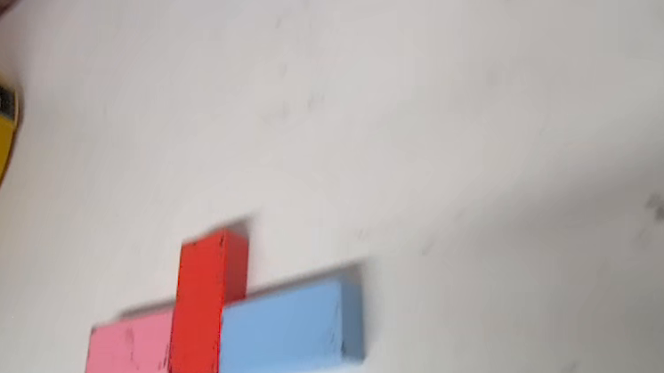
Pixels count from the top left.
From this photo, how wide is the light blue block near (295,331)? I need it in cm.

3.0 centimeters.

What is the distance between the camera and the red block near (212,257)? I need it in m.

0.264 meters.

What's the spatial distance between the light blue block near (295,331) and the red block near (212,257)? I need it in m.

0.061 meters.

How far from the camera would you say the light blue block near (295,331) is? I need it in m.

0.227 meters.

